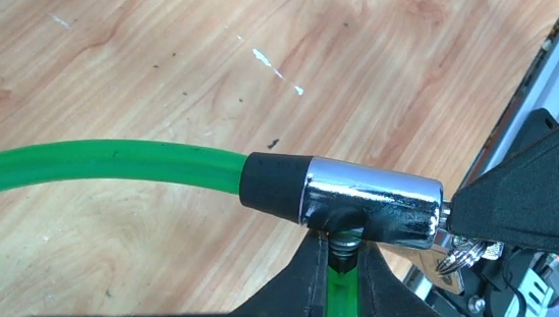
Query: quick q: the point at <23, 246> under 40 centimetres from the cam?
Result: yep
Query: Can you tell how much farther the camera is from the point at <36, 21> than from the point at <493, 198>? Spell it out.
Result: fourteen centimetres
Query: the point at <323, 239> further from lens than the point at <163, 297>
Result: nope
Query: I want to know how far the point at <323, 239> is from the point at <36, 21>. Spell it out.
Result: twenty-two centimetres
